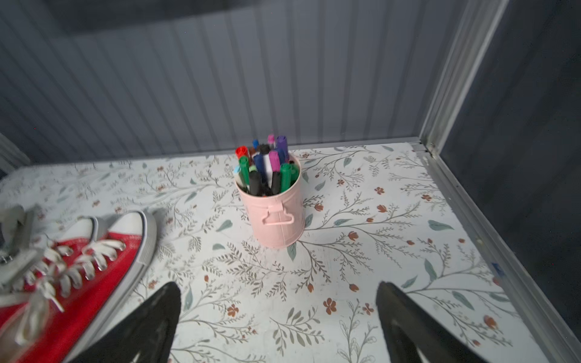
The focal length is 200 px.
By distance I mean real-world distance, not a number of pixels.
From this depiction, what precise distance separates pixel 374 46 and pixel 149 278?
562 millimetres

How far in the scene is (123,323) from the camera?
69mm

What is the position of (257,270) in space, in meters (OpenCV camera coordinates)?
(-0.036, 0.130, 0.306)

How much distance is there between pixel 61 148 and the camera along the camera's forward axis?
1.997ft

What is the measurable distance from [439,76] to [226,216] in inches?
20.26

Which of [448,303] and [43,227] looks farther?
[43,227]

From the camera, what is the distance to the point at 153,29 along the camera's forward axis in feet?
1.343

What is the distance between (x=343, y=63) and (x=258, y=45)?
0.591 feet

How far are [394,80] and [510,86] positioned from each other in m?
0.190

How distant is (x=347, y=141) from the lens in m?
0.540

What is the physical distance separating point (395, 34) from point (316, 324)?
1.574 feet

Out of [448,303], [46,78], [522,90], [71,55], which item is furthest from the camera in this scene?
[46,78]

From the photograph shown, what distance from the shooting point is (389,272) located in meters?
0.280

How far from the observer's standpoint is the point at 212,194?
431 mm

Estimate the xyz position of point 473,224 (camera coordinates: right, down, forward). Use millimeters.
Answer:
(301, 68, 319)

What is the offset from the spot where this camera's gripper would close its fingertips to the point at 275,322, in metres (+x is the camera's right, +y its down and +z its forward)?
(-0.008, 0.119, 0.162)

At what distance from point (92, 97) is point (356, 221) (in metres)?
0.671

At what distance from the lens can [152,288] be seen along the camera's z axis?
1.019ft

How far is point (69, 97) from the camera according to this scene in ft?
1.669

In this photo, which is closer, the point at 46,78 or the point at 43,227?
the point at 43,227

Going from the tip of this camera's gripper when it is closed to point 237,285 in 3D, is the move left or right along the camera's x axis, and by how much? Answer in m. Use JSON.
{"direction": "left", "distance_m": 0.065}

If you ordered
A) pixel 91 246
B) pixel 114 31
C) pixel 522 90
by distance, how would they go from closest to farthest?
pixel 522 90 < pixel 91 246 < pixel 114 31

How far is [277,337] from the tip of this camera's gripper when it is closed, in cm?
19.8

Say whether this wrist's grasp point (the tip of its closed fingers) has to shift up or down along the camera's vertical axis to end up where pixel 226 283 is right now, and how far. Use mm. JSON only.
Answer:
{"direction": "down", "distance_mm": 94}

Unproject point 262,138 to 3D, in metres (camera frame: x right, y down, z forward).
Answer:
(-0.052, -0.103, 0.560)

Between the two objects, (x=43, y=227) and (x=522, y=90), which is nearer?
(x=522, y=90)

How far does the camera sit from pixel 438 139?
1.454 feet
